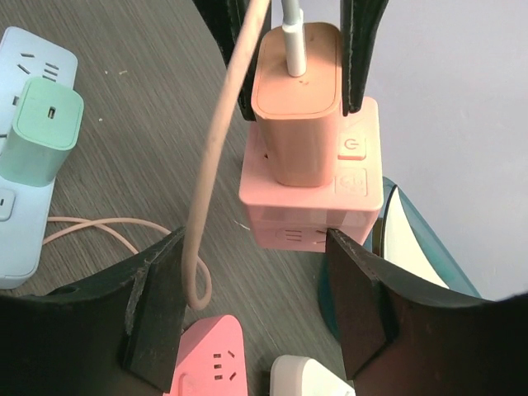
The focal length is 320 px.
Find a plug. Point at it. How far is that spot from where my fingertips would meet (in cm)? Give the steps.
Where the fingertips would meet: at (259, 236), depth ≈ 14.9 cm
Plug: at (43, 136), depth ≈ 15.5 cm
Forward = object depth - fingertip depth = 15.5 - 14.9 = 0.6 cm
Right of the fingertips ≈ -10.5 cm
Down from the fingertips ≈ -4.8 cm
Total distance = √(forward² + right² + down²) = √(0.6² + (-10.5)² + (-4.8)²) = 11.6 cm
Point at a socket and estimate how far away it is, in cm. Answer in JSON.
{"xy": [28, 57], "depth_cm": 21.4}
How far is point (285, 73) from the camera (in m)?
0.10
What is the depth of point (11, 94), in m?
0.20
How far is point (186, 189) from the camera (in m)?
0.30
